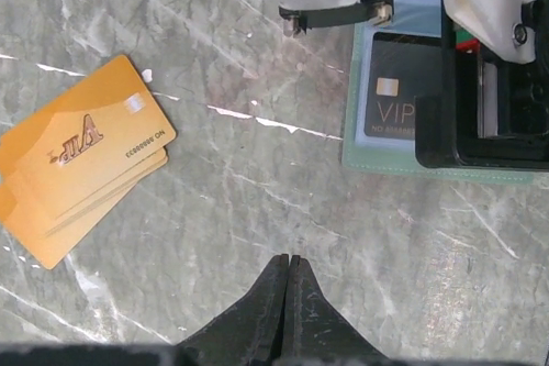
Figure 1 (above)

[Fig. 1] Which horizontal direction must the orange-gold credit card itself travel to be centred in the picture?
right
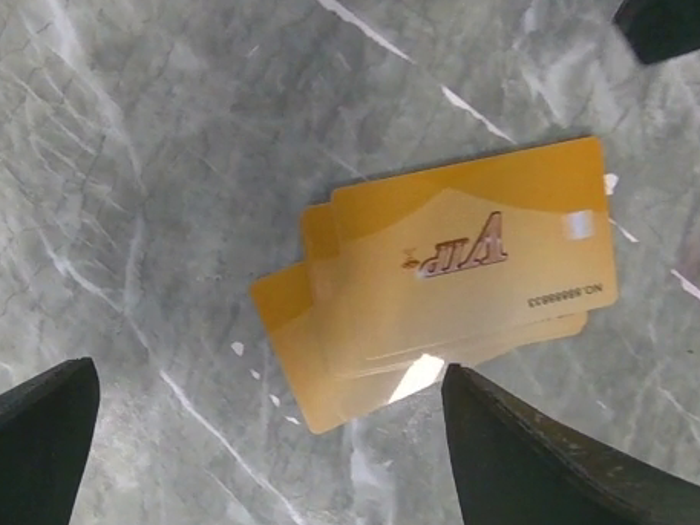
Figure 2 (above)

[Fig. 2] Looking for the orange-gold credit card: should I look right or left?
right
